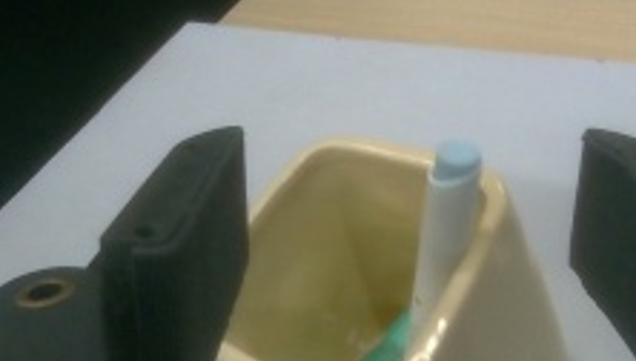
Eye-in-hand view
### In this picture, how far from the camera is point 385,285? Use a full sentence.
The depth of point 385,285 is 253mm.

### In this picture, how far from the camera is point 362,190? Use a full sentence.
The depth of point 362,190 is 223mm.

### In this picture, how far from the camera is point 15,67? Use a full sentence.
The depth of point 15,67 is 1098mm.

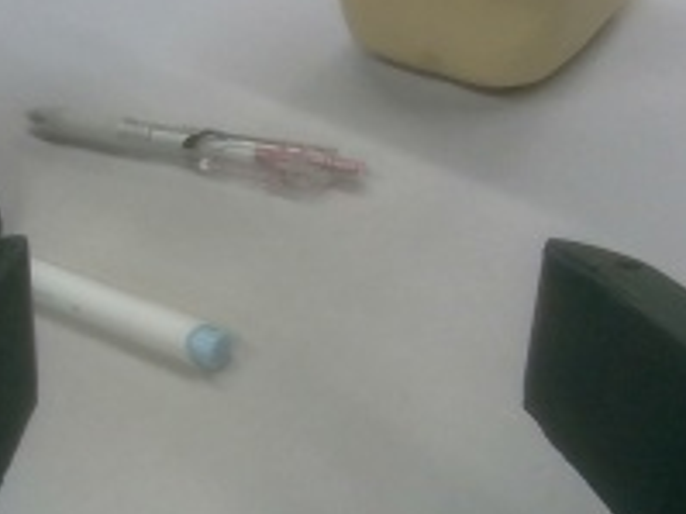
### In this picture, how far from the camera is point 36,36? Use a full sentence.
The depth of point 36,36 is 341mm.

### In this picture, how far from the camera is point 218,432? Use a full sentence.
The depth of point 218,432 is 193mm.

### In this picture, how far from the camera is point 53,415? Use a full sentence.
The depth of point 53,415 is 201mm.

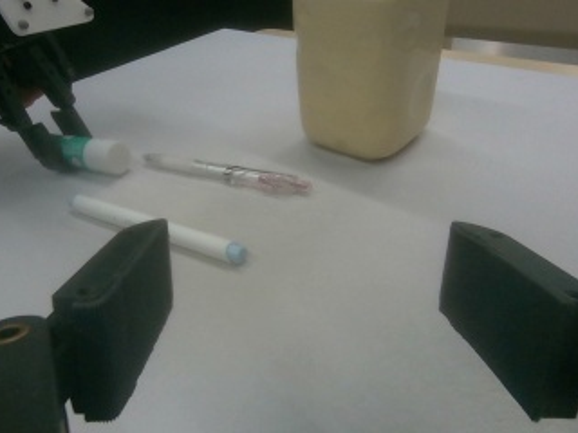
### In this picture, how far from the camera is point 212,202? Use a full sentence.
The depth of point 212,202 is 270mm.

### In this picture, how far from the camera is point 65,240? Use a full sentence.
The depth of point 65,240 is 250mm.

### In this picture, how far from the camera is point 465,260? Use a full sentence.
The depth of point 465,260 is 93mm.

